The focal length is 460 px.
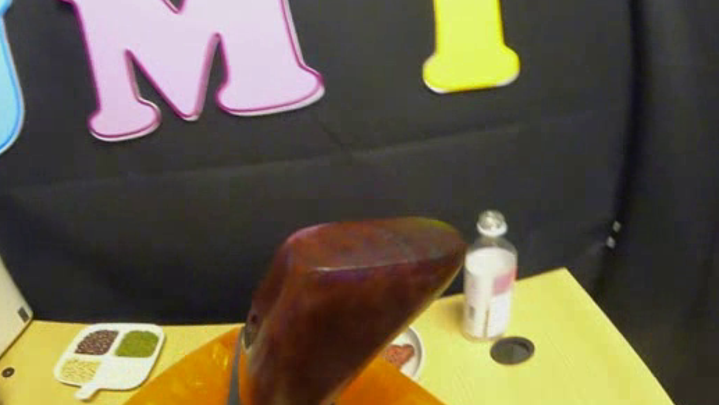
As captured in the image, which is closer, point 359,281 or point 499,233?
point 359,281

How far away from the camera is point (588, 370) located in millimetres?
432

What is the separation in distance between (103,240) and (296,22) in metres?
0.50

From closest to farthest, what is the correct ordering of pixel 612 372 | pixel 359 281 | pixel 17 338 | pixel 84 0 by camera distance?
pixel 359 281 → pixel 612 372 → pixel 84 0 → pixel 17 338

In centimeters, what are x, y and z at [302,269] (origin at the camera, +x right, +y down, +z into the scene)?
(-0.9, 1.2, 6.9)

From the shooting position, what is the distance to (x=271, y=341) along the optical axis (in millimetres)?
77

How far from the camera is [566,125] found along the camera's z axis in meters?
0.70

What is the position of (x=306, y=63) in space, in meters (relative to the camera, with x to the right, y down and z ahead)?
(-0.070, -0.218, 0.585)

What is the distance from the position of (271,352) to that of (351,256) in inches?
1.08

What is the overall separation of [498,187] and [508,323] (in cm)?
28.8

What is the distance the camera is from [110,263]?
0.67 meters

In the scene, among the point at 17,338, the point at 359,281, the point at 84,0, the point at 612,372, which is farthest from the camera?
the point at 17,338

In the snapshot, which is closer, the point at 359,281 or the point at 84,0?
the point at 359,281

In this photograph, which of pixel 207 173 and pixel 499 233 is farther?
pixel 207 173

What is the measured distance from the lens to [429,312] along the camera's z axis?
60.2cm

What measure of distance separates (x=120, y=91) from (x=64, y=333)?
464 millimetres

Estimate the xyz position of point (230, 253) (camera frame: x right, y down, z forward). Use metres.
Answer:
(-0.204, 0.098, 0.692)

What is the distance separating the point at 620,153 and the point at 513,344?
49.2 cm

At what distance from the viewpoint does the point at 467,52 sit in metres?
0.62

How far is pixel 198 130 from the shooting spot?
1.961ft

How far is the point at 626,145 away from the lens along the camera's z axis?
750mm

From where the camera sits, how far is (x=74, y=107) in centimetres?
54.7

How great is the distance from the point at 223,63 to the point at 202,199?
0.23 meters
